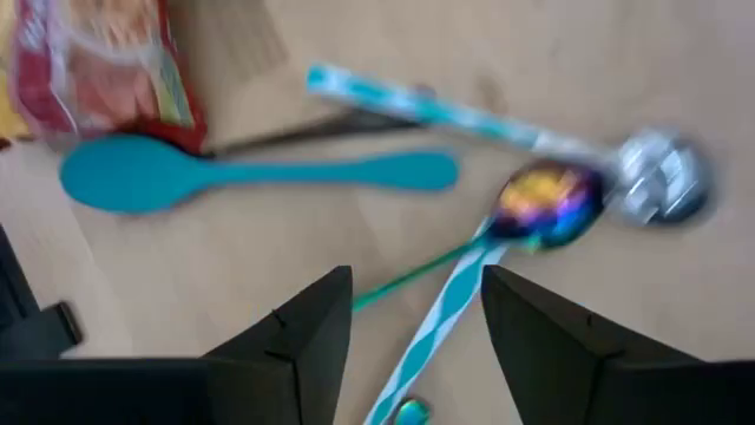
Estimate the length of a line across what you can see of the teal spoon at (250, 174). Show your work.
Real span: about 17.6 cm
Edge pixels: (60, 174), (458, 174)
Apparent span = 458 - 60 = 398 px
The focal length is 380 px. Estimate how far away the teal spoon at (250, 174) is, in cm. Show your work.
Distance from the camera = focal length * real span / apparent span = 380 * 17.6 / 398 = 16.8 cm
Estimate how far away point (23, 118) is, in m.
0.164
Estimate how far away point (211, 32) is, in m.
0.182
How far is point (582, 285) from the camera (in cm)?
15.8
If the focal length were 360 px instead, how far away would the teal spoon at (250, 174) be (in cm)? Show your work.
Distance from the camera = focal length * real span / apparent span = 360 * 17.6 / 398 = 15.9 cm
